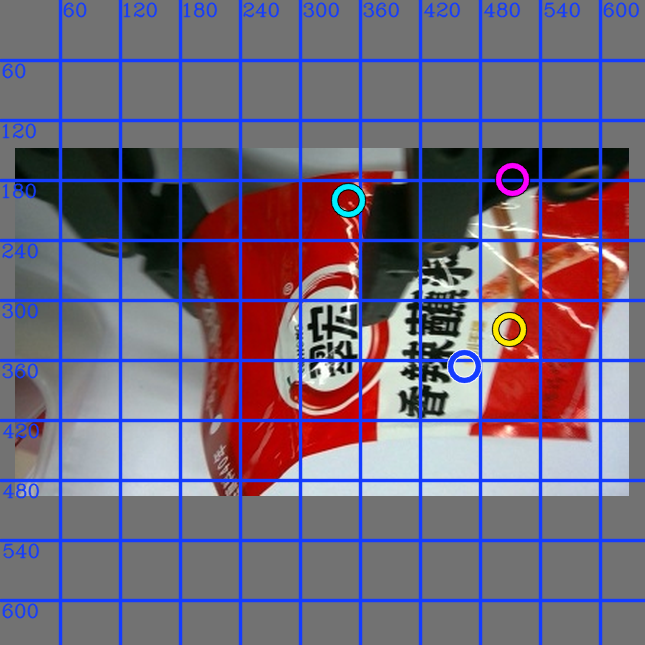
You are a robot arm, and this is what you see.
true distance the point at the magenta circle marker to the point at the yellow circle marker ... 0.105 meters
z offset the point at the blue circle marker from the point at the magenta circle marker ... 0.102 meters
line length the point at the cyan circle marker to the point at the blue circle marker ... 0.103 meters
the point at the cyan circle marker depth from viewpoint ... 0.121 meters
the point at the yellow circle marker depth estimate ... 0.147 meters
